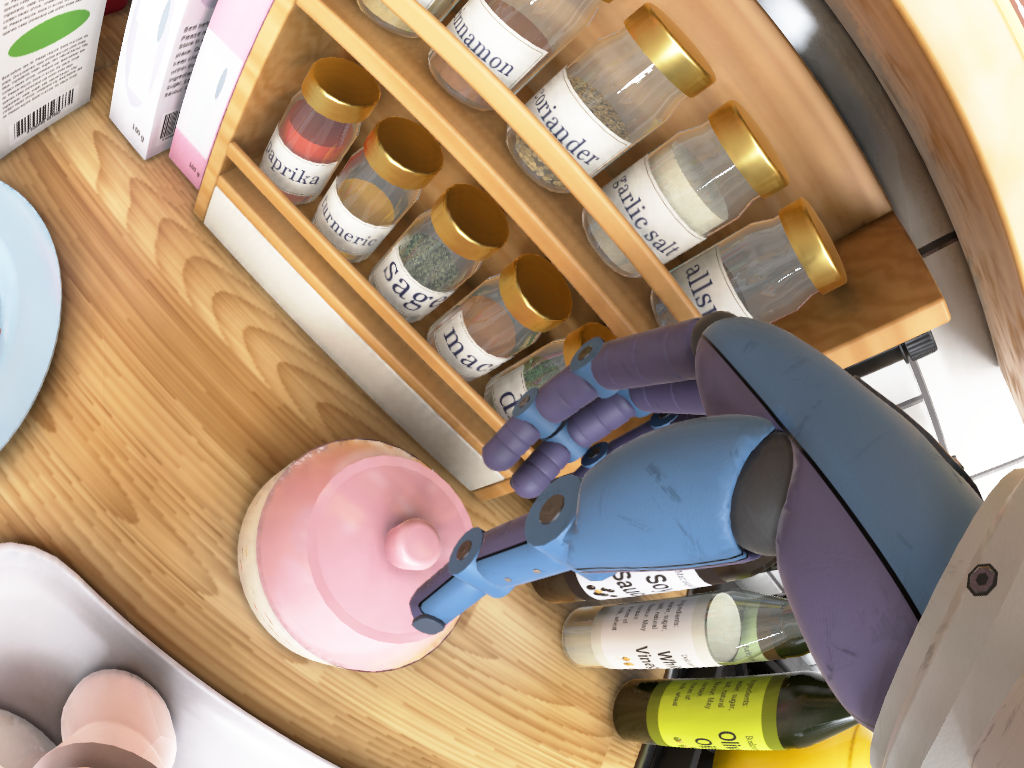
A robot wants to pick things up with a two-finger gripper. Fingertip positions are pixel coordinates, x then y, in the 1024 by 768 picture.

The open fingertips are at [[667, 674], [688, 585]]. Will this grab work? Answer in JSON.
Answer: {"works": true}

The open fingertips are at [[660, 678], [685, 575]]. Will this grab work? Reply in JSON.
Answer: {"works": true}

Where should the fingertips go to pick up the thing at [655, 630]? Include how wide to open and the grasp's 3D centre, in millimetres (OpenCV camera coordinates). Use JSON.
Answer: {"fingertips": [[669, 686], [696, 582]], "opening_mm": 81, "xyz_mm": [115, 166, 308]}

